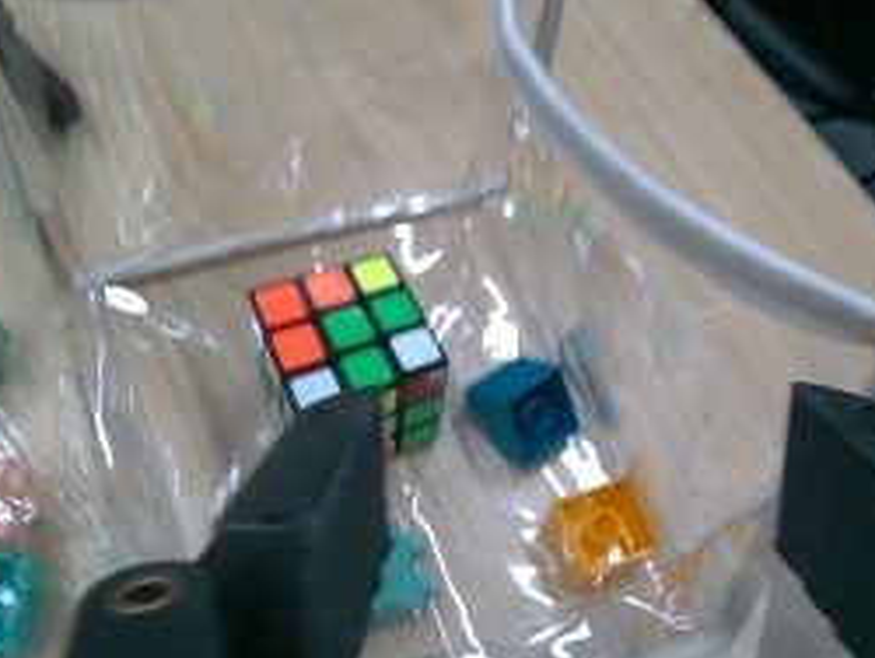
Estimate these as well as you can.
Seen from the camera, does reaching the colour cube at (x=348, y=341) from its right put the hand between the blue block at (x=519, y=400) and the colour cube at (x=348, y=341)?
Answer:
Yes.
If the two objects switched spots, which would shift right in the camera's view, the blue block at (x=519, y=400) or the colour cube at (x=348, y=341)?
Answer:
The colour cube.
